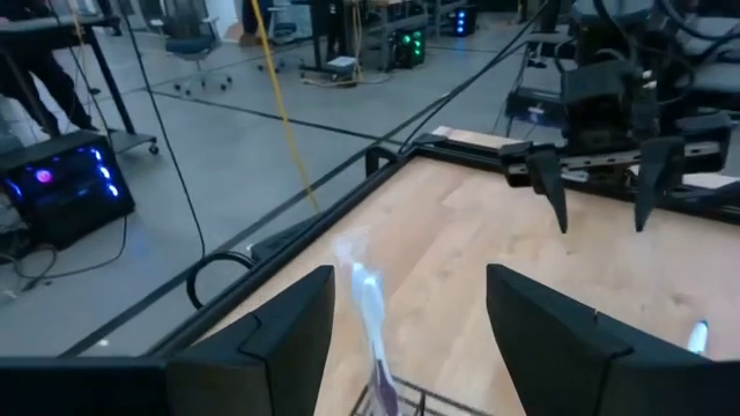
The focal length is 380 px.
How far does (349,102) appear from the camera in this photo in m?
3.857

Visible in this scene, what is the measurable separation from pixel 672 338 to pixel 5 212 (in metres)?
3.025

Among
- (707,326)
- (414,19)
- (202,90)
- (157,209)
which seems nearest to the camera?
(707,326)

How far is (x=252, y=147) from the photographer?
9.899 feet

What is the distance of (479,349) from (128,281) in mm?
1873

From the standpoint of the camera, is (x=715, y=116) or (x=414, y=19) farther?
(x=414, y=19)

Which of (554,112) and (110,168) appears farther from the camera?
(554,112)

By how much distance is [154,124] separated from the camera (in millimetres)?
3473

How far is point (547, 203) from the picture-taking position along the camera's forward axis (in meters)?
0.634

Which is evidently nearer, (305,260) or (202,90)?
(305,260)

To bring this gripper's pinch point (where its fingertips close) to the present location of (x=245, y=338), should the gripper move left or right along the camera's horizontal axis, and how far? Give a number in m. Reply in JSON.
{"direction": "left", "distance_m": 0.032}

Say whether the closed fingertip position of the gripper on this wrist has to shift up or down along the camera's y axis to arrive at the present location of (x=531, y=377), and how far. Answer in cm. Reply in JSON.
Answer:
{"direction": "down", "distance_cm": 1.7}

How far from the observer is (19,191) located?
6.013 feet

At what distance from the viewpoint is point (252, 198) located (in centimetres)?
235.5

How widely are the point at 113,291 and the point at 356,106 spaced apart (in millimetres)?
2659

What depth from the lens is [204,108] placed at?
3899 millimetres

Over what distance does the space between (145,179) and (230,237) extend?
1.098 m

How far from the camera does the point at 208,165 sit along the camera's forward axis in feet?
9.131

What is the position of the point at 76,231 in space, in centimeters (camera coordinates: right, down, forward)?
(-166.0, 11.3, 207.6)

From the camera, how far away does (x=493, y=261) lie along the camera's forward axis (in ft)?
1.705

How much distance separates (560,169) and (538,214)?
25.4cm

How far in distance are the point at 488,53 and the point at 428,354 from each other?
5.468 meters

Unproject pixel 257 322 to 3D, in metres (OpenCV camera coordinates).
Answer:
(-0.022, 0.021, 0.070)

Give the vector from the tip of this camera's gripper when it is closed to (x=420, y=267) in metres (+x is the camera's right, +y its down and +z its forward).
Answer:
(0.055, 0.058, 0.407)

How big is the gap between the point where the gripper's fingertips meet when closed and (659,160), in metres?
0.308

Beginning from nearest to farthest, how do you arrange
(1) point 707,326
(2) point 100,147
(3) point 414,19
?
(1) point 707,326 → (2) point 100,147 → (3) point 414,19

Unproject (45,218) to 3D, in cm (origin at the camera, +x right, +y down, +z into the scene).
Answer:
(-171.9, 3.9, 194.4)
